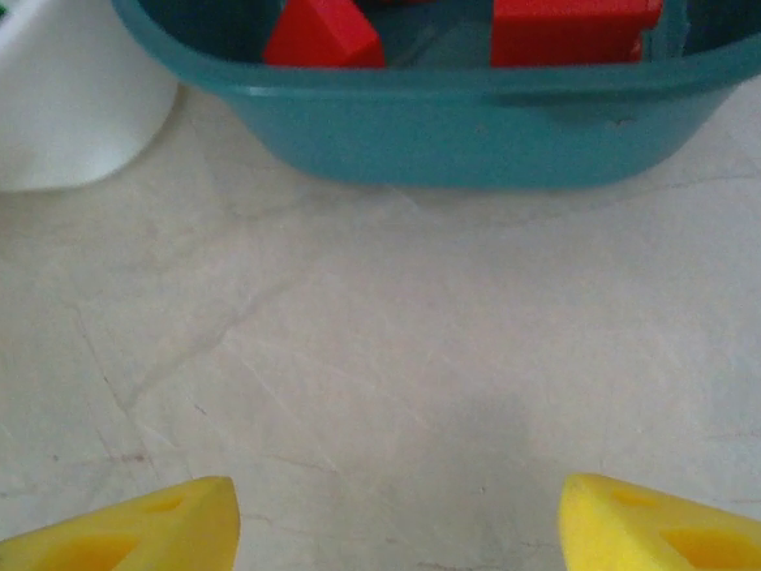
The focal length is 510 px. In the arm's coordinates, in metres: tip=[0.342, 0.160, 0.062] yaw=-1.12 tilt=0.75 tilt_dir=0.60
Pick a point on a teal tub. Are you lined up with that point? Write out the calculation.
Teal tub: pixel (439, 119)
Where the gripper would land if it went straight down: (421, 488)
Offset right in the image ≈ 0.011 m
Offset up in the image ≈ 0.075 m
Image right, in the arm's axes = (cos(yaw), sin(yaw)) = (cos(-1.12), sin(-1.12)) = (0.436, -0.900)
Image up, in the arm's axes = (-sin(yaw), cos(yaw)) = (0.900, 0.436)
Move = offset right × image right + offset up × image up = 0.011 × (0.436, -0.900) + 0.075 × (0.900, 0.436) = (0.072, 0.023) m
New position = tip + move = (0.342, 0.160) + (0.072, 0.023) = (0.414, 0.183) m
Distance to move = √(0.072² + 0.023²) = 0.076 m
Lined up (within 0.02 m)? 0.076 ≥ 0.02, so no
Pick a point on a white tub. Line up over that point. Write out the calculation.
White tub: pixel (74, 99)
Where the gripper would land if it went straight down: (421, 488)
Offset right in the image ≈ -0.089 m
Offset up in the image ≈ 0.103 m
Image right, in the arm's axes = (cos(yaw), sin(yaw)) = (cos(-1.12), sin(-1.12)) = (0.436, -0.900)
Image up, in the arm's axes = (-sin(yaw), cos(yaw)) = (0.900, 0.436)
Move = offset right × image right + offset up × image up = -0.089 × (0.436, -0.900) + 0.103 × (0.900, 0.436) = (0.054, 0.125) m
New position = tip + move = (0.342, 0.160) + (0.054, 0.125) = (0.396, 0.285) m
Distance to move = √(0.054² + 0.125²) = 0.136 m
Lined up to begin with (within 0.02 m)? 0.136 ≥ 0.02, so no
